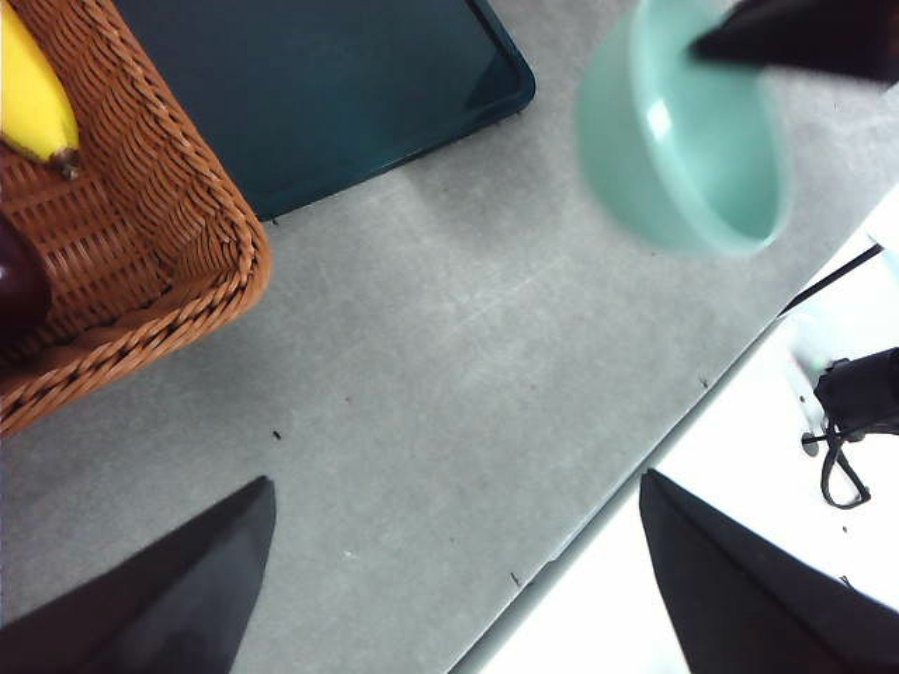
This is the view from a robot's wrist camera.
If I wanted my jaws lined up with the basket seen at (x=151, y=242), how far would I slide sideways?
left by 16 centimeters

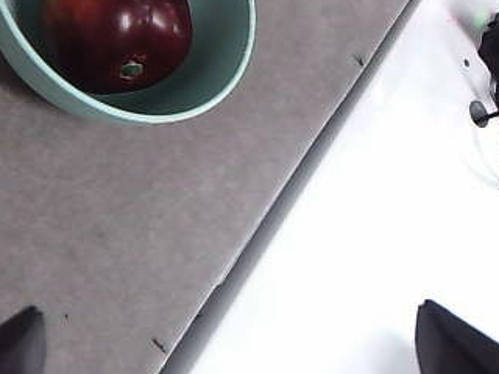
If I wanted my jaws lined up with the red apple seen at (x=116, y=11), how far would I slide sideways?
left by 5 centimeters

